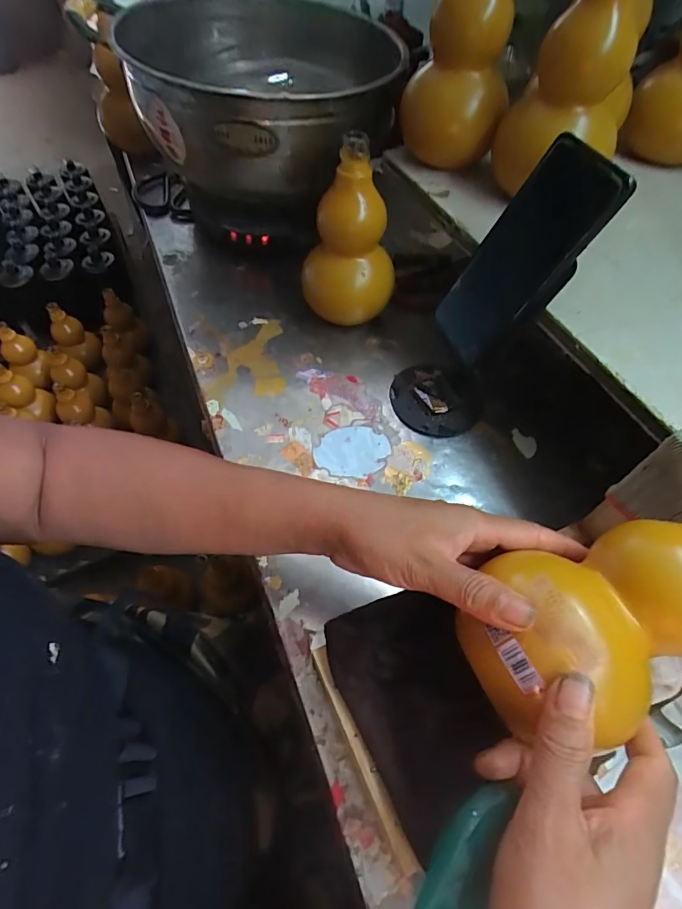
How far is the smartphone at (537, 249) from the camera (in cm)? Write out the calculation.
Edge pixels: (605, 157), (458, 359)
True size across the line of sight ≈ 20.3 cm
Size in the image = √((605 - 458)² + (359 - 157)²) = 250 px
Focal length ≈ 460 px
Distance = focal length · true size / size in the image = 460 · 20.3 / 250 = 37.4 cm
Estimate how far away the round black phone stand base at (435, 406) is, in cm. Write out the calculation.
Edge pixels: (389, 400), (481, 400)
True size across the line of sight ≈ 9.2 cm
Size in the image = 481 - 389 = 92 px
Distance = focal length · true size / size in the image = 460 · 9.2 / 92 = 46.0 cm
